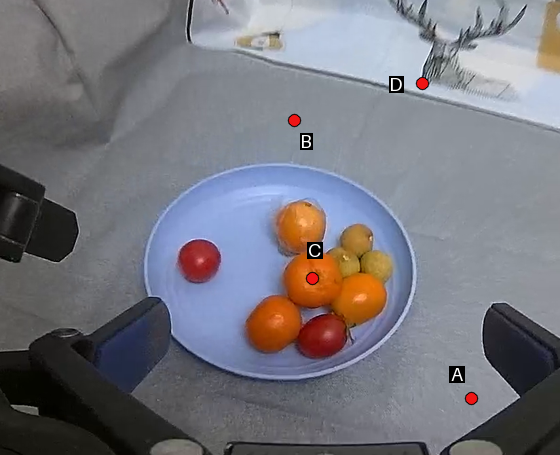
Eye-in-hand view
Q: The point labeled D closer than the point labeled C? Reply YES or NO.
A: NO
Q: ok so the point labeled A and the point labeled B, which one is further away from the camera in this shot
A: the point labeled B
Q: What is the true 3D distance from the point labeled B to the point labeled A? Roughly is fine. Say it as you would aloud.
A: thirteen inches
